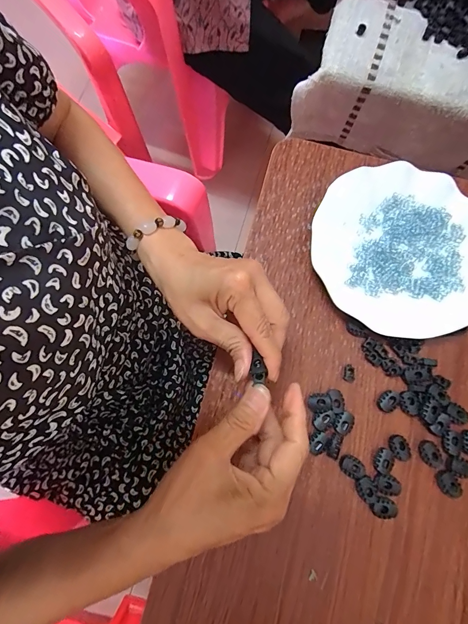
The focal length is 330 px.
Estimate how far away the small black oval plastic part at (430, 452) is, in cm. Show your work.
Edges: (419, 442), (441, 466)
Real size ~ 3.1 cm
Apparent size = sqrt((441 - 419)**2 + (466 - 442)**2) = 33 px
Depth = focal length * real size / apparent size = 330 * 3.1 / 33 = 31.0 cm
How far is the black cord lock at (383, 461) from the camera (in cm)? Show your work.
Edges: (383, 447), (383, 475)
Real size ~ 2.6 cm
Apparent size = 475 - 447 = 28 px
Depth = focal length * real size / apparent size = 330 * 2.6 / 28 = 30.6 cm
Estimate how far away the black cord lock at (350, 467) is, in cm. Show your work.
Edges: (340, 458), (364, 476)
Real size ~ 2.9 cm
Apparent size = sqrt((364 - 340)**2 + (476 - 458)**2) = 30 px
Depth = focal length * real size / apparent size = 330 * 2.9 / 30 = 31.9 cm
